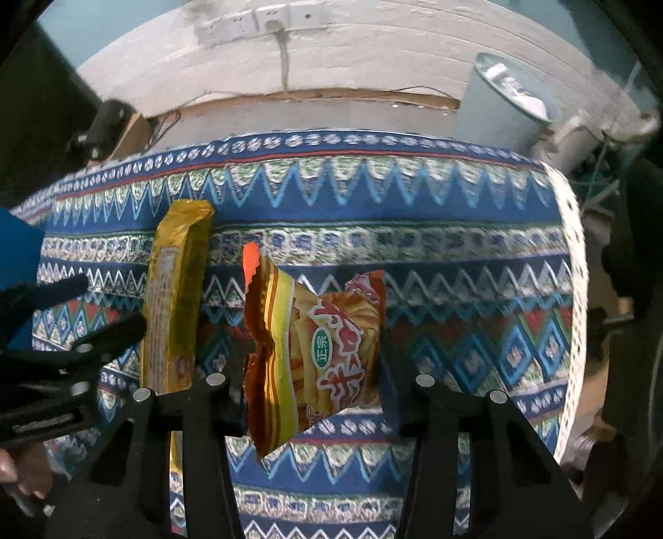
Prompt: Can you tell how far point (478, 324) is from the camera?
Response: 14.9 centimeters

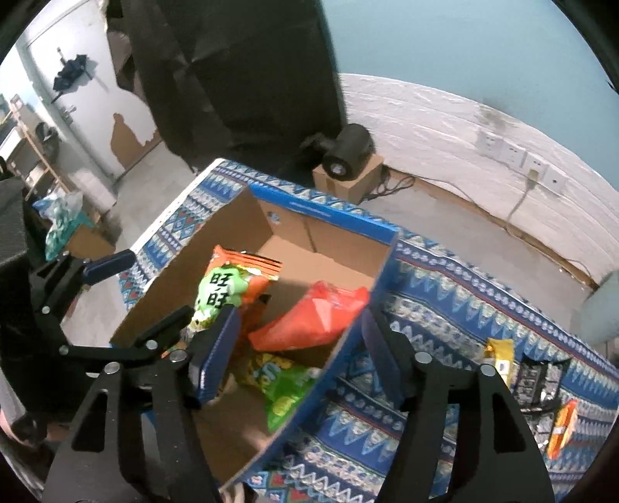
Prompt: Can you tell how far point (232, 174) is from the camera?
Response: 50.2 centimeters

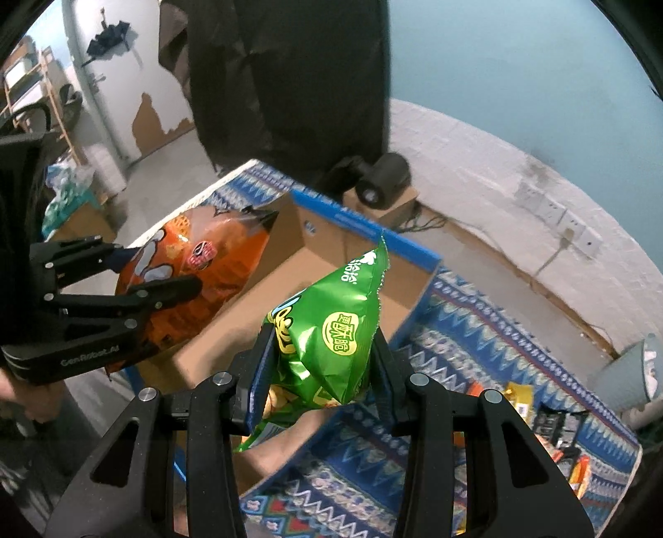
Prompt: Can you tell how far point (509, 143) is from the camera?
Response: 51.3 centimeters

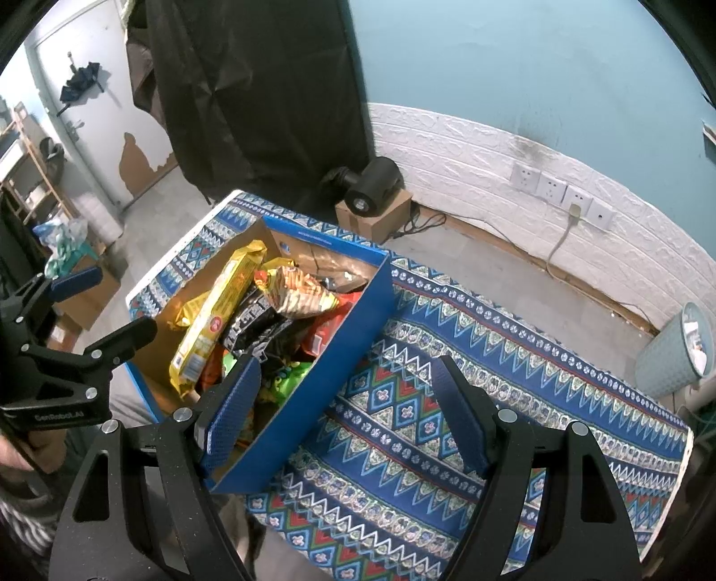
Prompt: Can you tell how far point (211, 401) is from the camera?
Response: 7.9 centimeters

